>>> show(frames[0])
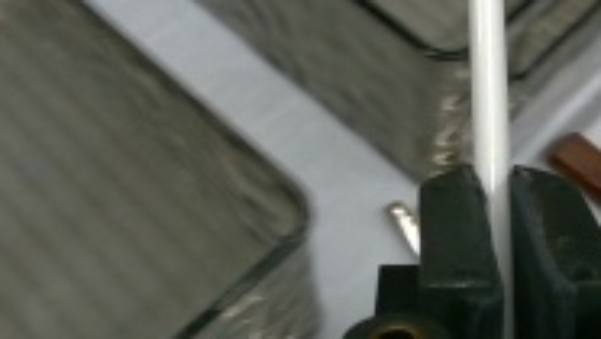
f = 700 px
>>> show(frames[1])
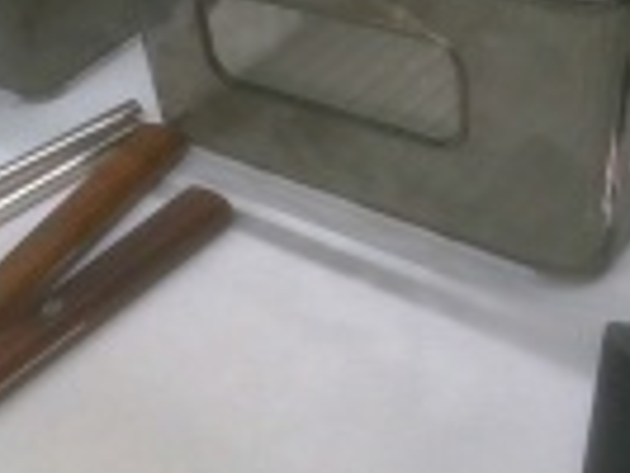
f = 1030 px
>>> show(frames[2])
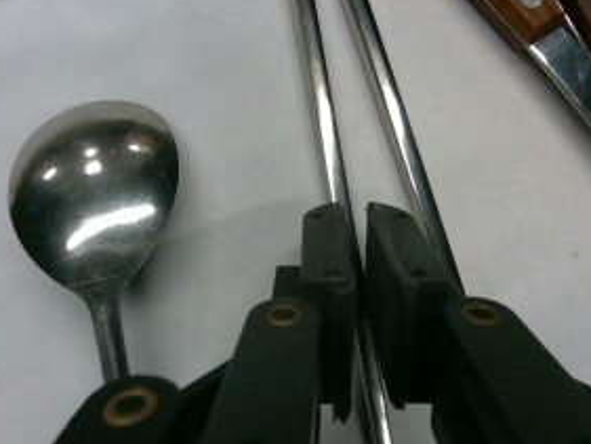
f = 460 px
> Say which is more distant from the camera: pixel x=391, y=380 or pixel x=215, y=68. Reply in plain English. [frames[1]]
The more distant is pixel x=215, y=68.
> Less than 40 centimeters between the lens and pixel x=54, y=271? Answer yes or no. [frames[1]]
yes
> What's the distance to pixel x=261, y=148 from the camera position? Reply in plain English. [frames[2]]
Its depth is about 11.7 centimeters.
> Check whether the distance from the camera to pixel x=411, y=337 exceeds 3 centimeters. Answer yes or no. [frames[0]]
yes
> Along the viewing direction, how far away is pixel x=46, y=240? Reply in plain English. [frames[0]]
Looks like 25.3 centimeters.
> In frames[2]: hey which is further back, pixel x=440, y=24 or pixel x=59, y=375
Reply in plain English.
That's pixel x=440, y=24.
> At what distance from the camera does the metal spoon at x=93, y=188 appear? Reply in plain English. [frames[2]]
Maybe 10.1 centimeters.
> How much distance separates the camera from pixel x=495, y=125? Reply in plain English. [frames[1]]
24.9 centimeters.
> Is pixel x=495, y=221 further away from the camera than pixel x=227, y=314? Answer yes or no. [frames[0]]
no
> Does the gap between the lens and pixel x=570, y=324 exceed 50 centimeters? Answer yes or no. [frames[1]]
no
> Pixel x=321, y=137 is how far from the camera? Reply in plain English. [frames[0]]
Around 26.5 centimeters.
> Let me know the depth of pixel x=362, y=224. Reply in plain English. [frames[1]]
29.3 centimeters, roughly.
